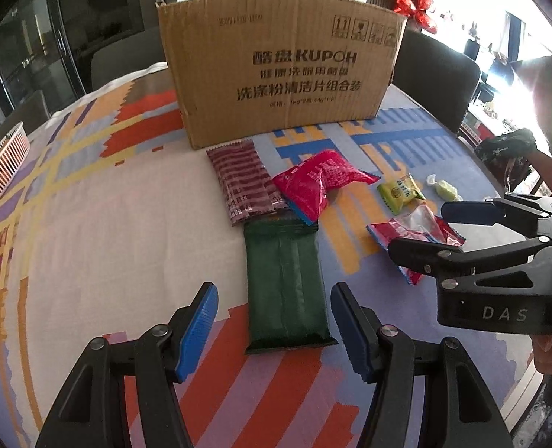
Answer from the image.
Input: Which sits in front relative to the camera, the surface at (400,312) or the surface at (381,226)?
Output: The surface at (400,312)
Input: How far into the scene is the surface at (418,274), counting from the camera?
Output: About 13.1 cm
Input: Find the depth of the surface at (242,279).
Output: About 14.8 cm
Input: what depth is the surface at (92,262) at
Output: About 14.9 cm
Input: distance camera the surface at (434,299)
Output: About 13.7 cm
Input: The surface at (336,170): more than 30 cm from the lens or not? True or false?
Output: False
